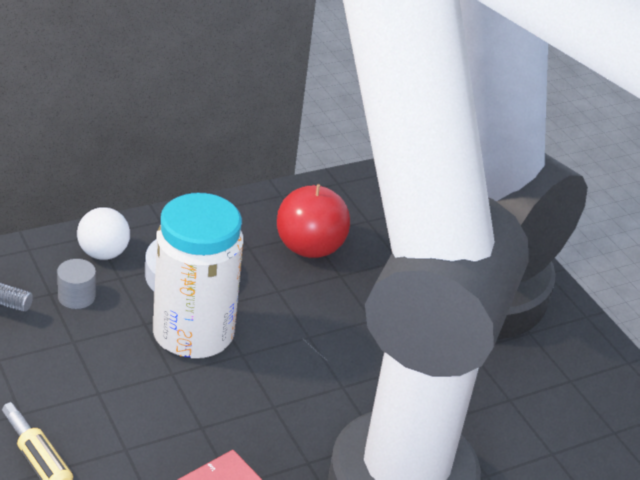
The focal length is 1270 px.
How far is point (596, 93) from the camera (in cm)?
276.1
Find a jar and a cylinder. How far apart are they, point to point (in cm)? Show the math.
Jar: at (197, 275), depth ≈ 92.3 cm
Cylinder: at (76, 283), depth ≈ 99.5 cm
Offset in the image plane ≈ 10.2 cm
Depth offset = 99.5 - 92.3 = 7.2 cm
Straight-line distance = √(offset in the image plane² + depth offset²) = √(10.2² + 7.2²) = 12.5 cm
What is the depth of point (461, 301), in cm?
72.7
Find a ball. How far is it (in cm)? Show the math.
Location: (103, 233)
Edge pixels: (85, 215), (121, 251)
Span in the image = √((121 - 85)² + (251 - 215)²) = 51 px
Real span ≈ 4.2 cm
Distance = focal length · real span / span in the image = 1270 · 4.2 / 51 = 104.6 cm
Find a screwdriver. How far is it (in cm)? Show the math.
Location: (37, 448)
Edge pixels: (22, 453), (45, 437)
Span in the image = √((45 - 22)² + (453 - 437)²) = 28 px
Real span ≈ 1.9 cm
Distance = focal length · real span / span in the image = 1270 · 1.9 / 28 = 86.2 cm
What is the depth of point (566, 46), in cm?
65.7
